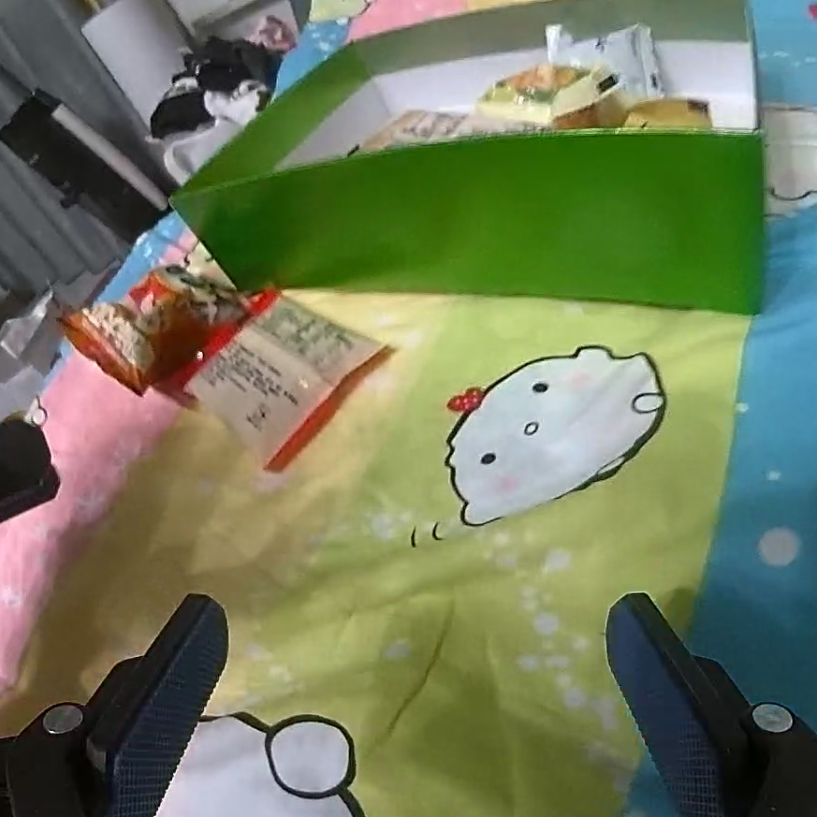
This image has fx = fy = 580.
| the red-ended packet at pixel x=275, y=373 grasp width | 6.7 cm |
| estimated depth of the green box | 16.8 cm |
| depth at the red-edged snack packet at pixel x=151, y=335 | 25.8 cm |
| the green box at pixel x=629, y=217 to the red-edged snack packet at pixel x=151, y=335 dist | 22.0 cm |
